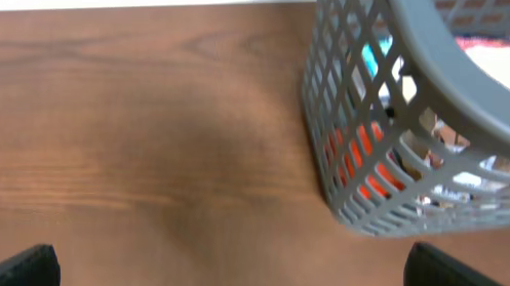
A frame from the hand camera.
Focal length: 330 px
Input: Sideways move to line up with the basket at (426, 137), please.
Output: 4.5 inches right.
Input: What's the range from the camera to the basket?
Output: 7.0 inches.
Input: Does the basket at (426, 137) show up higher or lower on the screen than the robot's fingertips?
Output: Higher.
